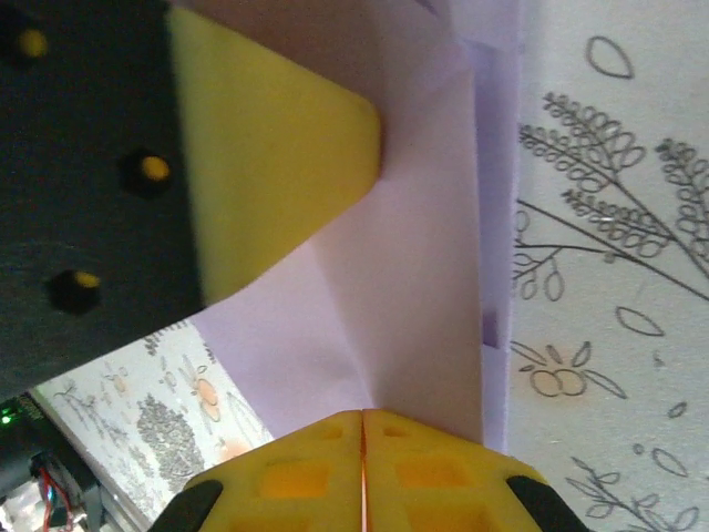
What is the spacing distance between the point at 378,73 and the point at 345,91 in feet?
0.04

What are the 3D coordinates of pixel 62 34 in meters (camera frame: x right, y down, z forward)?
(-0.029, -0.023, 0.043)

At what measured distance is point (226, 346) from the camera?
0.439 feet

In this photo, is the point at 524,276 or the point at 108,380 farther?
the point at 108,380

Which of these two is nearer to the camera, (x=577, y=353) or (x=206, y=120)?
(x=206, y=120)

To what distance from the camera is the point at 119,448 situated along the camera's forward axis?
0.784ft

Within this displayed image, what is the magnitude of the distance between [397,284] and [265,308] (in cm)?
4.5

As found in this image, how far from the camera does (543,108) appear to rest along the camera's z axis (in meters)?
0.06

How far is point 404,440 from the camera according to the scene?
0.07 metres

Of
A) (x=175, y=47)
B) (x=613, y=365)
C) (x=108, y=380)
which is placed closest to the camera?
(x=175, y=47)

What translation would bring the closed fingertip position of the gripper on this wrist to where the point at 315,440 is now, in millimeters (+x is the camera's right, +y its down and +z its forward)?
(-9, -5, -17)

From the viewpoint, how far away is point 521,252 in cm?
7.0

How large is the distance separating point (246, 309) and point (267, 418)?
0.119 ft

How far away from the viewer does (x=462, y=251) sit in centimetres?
7.5

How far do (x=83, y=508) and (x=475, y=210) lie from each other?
0.36 m

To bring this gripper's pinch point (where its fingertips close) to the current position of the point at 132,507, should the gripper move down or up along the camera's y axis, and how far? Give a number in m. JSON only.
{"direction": "down", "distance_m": 0.112}

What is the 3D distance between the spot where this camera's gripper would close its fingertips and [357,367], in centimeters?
1.4

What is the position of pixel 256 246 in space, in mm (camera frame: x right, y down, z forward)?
(-14, -3, 58)

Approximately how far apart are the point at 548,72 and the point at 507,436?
0.211 feet

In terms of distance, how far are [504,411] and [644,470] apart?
23mm

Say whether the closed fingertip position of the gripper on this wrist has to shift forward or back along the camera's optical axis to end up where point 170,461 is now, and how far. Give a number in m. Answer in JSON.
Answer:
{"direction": "forward", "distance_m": 0.104}

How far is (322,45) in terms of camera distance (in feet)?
0.26

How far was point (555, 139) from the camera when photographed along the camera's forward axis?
0.06 m

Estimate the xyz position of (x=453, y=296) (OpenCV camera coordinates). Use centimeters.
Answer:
(1.7, 0.6, 7.9)

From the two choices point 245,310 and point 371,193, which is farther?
point 245,310

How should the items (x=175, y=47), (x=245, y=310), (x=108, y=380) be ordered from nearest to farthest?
(x=175, y=47)
(x=245, y=310)
(x=108, y=380)

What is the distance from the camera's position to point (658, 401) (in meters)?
0.07
